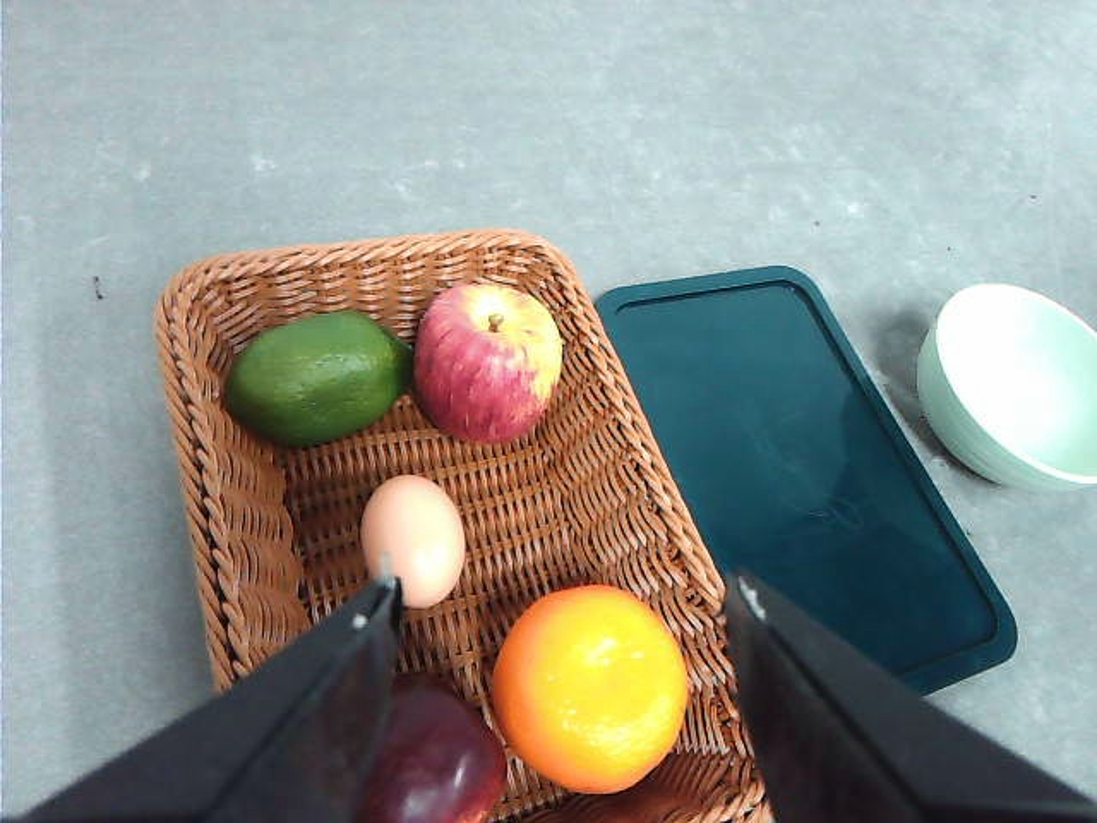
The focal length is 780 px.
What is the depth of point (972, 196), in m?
0.634
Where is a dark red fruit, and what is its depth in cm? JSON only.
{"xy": [432, 774], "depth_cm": 26.6}
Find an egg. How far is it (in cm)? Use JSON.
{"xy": [415, 539], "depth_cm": 32.7}
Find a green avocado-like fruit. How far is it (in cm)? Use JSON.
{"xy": [319, 374], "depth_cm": 34.3}
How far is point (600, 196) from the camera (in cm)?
53.5
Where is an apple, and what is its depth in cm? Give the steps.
Pixel: (487, 360)
Edge pixels: (488, 283), (488, 443)
Size in pixels = 443 - 283 = 160 px
Physical size ≈ 7.7 cm
Depth = focal length · physical size / size in pixels = 780 · 7.7 / 160 = 37.5 cm
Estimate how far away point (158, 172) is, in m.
0.458
